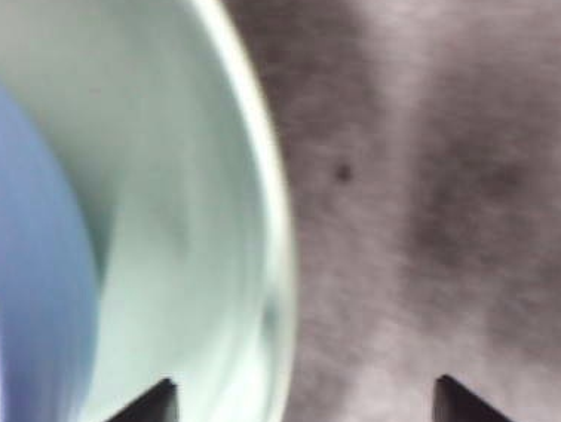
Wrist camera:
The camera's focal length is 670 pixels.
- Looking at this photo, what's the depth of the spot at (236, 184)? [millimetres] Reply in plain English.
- Depth: 144 mm.
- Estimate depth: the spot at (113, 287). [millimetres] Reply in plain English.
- The spot at (113, 287) sits about 158 mm away.
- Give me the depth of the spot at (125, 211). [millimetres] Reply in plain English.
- 155 mm or so.
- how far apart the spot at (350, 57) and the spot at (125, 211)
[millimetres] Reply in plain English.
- Roughly 62 mm in a straight line.
